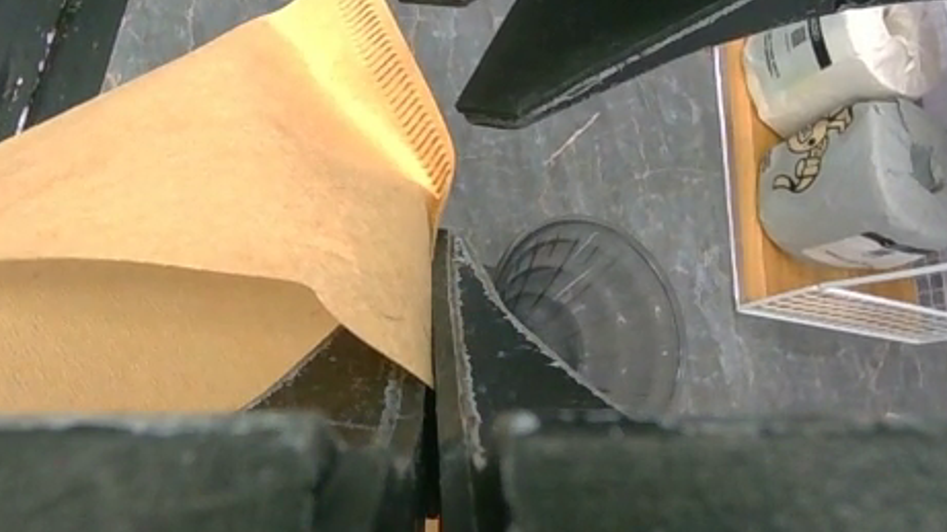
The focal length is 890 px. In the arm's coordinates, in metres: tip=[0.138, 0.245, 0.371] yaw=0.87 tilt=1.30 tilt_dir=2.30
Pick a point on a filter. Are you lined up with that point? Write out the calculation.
Filter: at (584, 286)
Where the gripper would land if lowered vertically: (114, 424)
Error right in the image ≈ 0.190 m
Error up in the image ≈ 0.059 m
Image right, in the arm's axes = (cos(yaw), sin(yaw)) = (cos(0.87), sin(0.87)) = (0.645, 0.764)
Image up, in the arm's axes = (-sin(yaw), cos(yaw)) = (-0.764, 0.645)
Move = error right × image right + error up × image up = 0.190 × (0.645, 0.764) + 0.059 × (-0.764, 0.645) = (0.077, 0.183) m
Goal = tip + move = (0.138, 0.245) + (0.077, 0.183) = (0.215, 0.428) m
Distance to move = √(0.077² + 0.183²) = 0.199 m
Lined up (within 0.02 m)? 0.199 ≥ 0.02, so no
